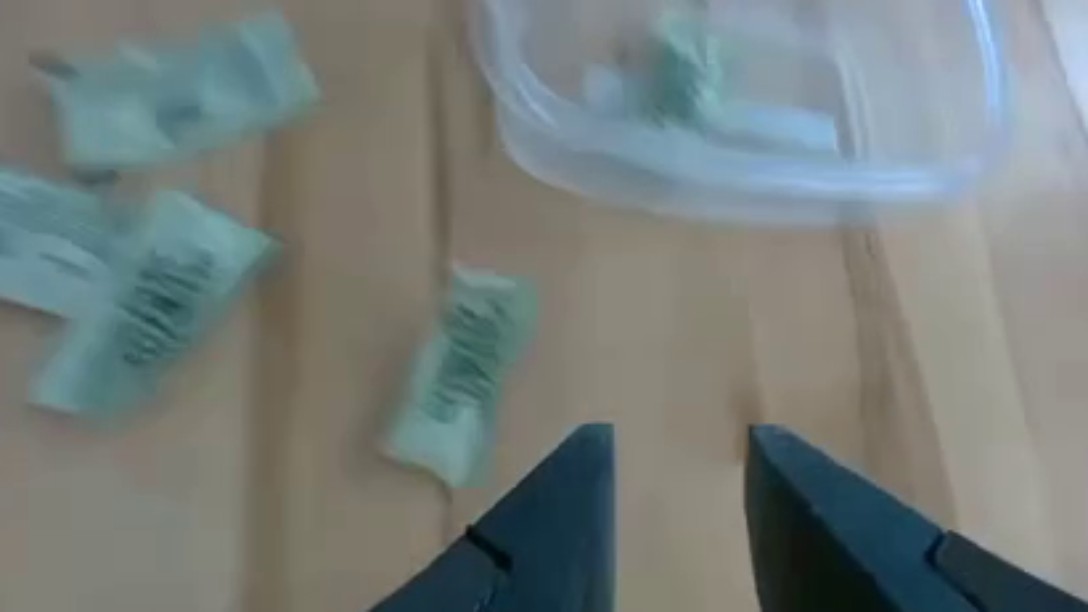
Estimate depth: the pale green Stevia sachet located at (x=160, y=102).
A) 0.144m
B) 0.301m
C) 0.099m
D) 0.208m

D)

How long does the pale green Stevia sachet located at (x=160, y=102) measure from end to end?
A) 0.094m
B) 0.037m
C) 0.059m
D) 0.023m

C)

